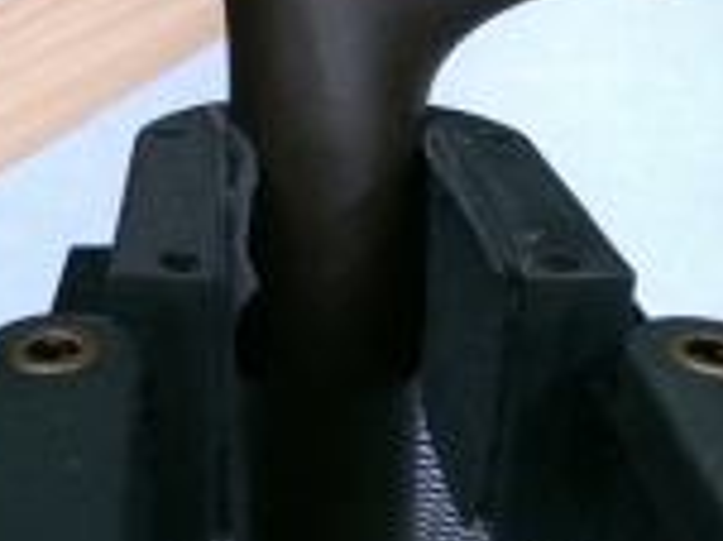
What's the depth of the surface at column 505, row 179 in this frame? 10 centimetres.
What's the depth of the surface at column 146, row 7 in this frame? 36 centimetres.
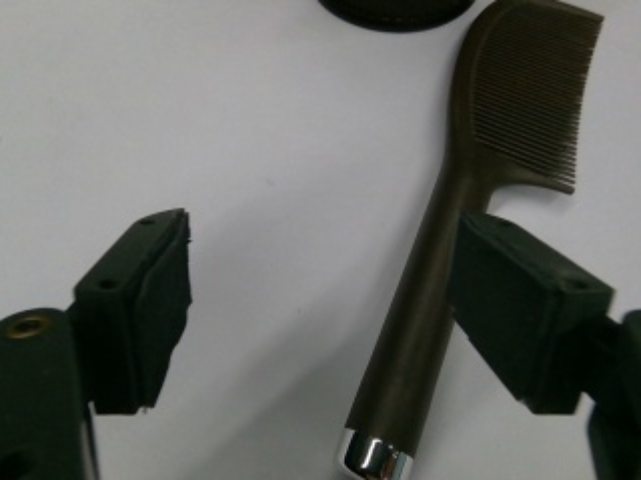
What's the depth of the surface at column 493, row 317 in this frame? 9 centimetres.
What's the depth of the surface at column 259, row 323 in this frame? 14 centimetres.
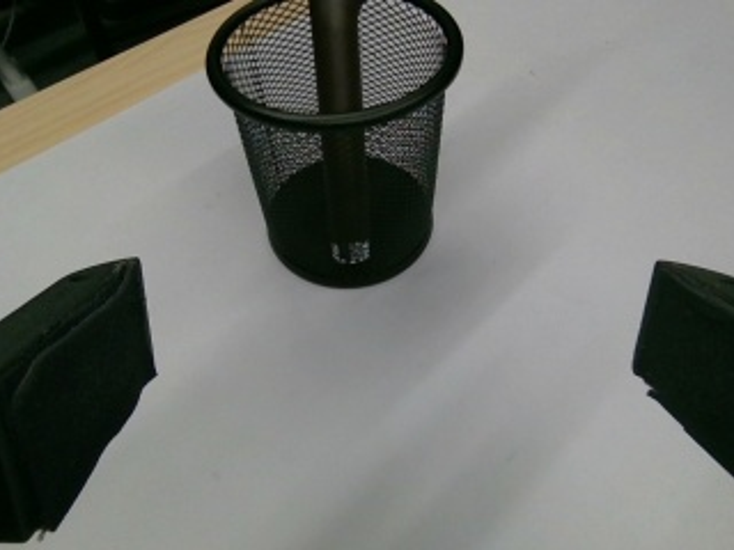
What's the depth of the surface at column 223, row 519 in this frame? 18 centimetres.
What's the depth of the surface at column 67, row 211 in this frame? 27 centimetres.
